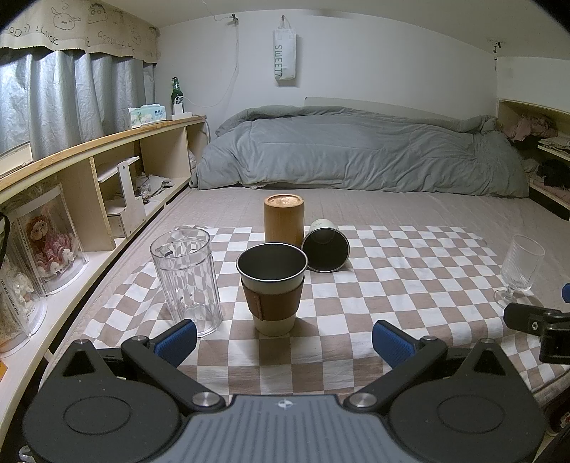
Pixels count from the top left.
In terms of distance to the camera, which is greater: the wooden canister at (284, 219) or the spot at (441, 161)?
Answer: The spot at (441, 161)
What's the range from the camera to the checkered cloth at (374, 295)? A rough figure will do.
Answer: About 0.40 meters
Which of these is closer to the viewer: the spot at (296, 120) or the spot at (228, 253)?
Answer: The spot at (228, 253)
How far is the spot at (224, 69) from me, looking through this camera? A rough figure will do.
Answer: About 1.18 meters
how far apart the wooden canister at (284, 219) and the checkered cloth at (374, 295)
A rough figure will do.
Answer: About 0.19 meters
